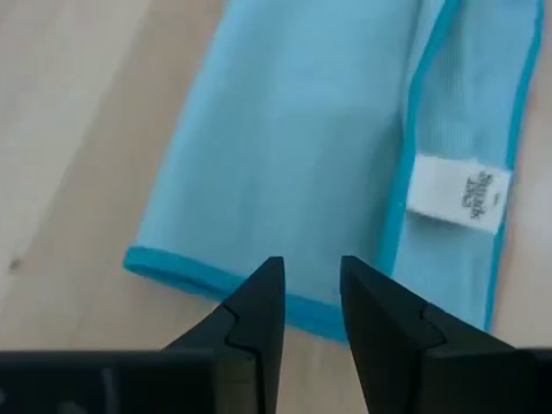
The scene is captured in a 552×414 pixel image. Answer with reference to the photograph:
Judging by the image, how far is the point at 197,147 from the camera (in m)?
0.153

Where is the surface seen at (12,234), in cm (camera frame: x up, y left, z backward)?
(-1.0, 9.4, -13.3)

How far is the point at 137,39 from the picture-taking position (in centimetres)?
16.0

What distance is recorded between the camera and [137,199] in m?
0.145

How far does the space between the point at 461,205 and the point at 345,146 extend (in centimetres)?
6.3

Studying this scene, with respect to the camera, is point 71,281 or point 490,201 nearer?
point 71,281

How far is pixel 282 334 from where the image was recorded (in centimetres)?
9.0

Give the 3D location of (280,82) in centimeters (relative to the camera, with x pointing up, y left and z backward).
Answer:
(5.6, -0.2, -16.9)

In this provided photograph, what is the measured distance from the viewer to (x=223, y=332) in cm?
6.3

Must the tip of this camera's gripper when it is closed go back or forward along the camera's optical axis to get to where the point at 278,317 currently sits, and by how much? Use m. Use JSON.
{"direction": "back", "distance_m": 0.029}

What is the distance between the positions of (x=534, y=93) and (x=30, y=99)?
248 mm

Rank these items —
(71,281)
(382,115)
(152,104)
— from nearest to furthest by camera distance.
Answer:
(71,281)
(152,104)
(382,115)

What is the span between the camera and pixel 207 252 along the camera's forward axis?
146 mm

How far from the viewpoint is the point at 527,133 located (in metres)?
0.197

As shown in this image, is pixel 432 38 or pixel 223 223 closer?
pixel 223 223

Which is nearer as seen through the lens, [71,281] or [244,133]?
[71,281]

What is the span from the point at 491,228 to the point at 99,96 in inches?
7.25

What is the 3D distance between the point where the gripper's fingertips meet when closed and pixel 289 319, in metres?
0.041

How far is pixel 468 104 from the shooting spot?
0.617 feet

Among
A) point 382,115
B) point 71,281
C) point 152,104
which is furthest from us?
point 382,115

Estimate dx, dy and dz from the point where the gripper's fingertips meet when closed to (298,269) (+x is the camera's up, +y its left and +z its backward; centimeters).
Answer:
(-0.5, 0.2, -4.3)

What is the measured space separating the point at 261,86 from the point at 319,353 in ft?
0.381

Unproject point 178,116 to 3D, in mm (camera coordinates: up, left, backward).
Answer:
(38, 41, -156)

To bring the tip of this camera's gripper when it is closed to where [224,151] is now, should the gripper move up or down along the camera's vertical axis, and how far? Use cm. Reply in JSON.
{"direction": "up", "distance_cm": 4.3}

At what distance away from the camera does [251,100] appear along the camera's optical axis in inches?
6.44

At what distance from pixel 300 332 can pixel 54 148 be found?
0.391 ft
